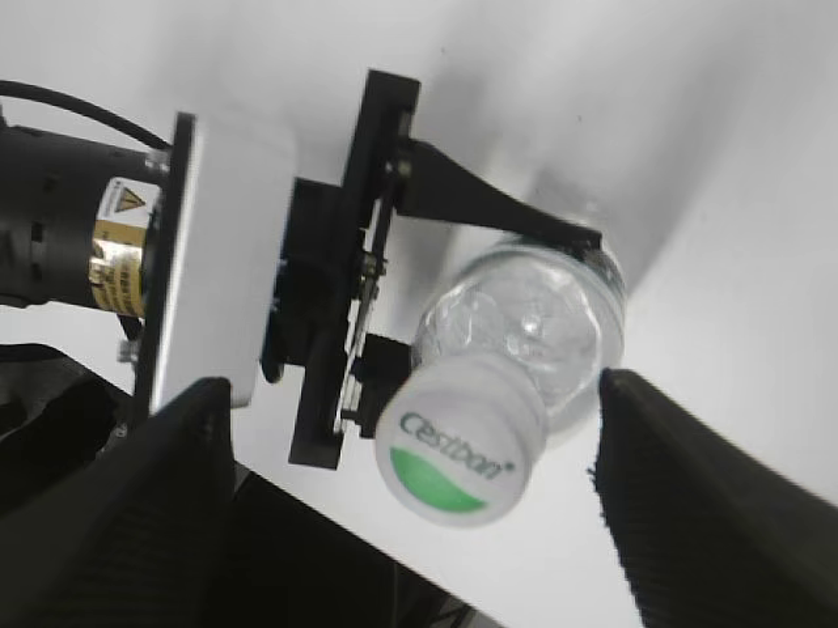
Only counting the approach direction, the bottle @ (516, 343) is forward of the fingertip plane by 6 cm.
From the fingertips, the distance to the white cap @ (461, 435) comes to 1 cm.
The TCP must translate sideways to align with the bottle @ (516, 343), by 3 cm right.
